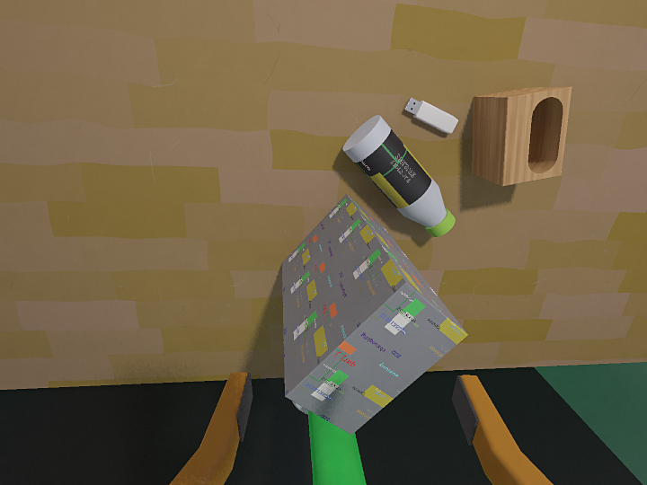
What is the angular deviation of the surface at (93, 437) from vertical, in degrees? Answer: roughly 0°
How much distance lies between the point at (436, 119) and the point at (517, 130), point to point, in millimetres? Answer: roughly 72 mm
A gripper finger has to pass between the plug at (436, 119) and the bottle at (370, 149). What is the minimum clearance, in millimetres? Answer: roughly 26 mm
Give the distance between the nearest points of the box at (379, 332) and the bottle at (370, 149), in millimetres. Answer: roughly 24 mm
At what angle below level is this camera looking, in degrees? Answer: roughly 66°
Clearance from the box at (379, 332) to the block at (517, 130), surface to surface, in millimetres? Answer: roughly 109 mm
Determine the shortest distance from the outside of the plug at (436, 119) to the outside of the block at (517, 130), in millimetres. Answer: roughly 19 mm
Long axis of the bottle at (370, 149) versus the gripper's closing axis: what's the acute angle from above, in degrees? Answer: roughly 46°
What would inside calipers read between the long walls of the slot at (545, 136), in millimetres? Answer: roughly 28 mm
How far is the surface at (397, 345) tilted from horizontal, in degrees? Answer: roughly 0°
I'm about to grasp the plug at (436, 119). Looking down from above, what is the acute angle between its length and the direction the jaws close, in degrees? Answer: roughly 23°
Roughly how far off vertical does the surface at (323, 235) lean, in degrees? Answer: roughly 0°
